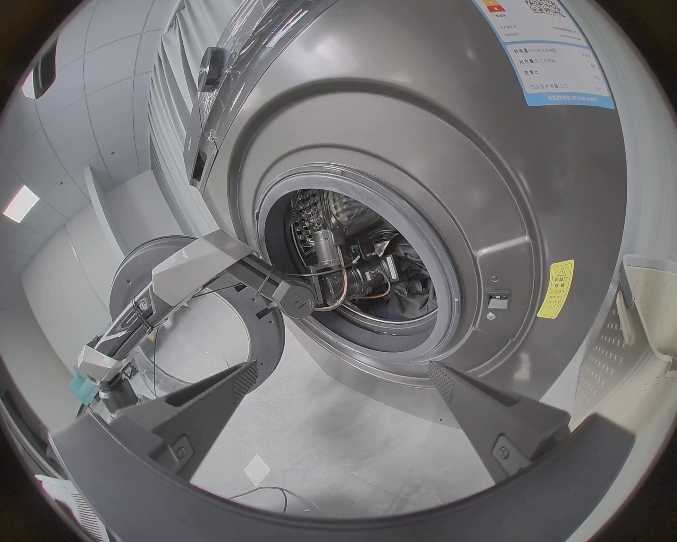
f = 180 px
Given the spot at pixel (x=296, y=214) and the spot at pixel (x=371, y=387), the farther one from the lens is the spot at pixel (x=371, y=387).
The z-distance from the camera to the spot at pixel (x=262, y=364) is 39.9 cm.
Of the spot at pixel (x=310, y=379) and the spot at pixel (x=350, y=389), the more remote from the camera is the spot at pixel (x=310, y=379).
The camera's distance to the spot at pixel (x=362, y=128) comes out to 11.2 cm.
Relative to the camera, the spot at pixel (x=403, y=141) sits at a depth of 10.3 cm.
